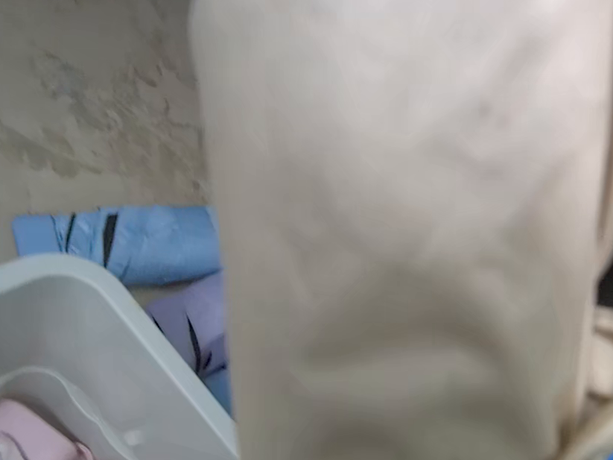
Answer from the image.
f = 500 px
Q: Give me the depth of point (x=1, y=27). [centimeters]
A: 54.1 cm.
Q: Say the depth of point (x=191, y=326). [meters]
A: 0.421 m.
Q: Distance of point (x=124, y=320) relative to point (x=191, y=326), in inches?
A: 5.3 in.
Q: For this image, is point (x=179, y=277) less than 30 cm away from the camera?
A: No.
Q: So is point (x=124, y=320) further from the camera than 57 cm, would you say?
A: No.
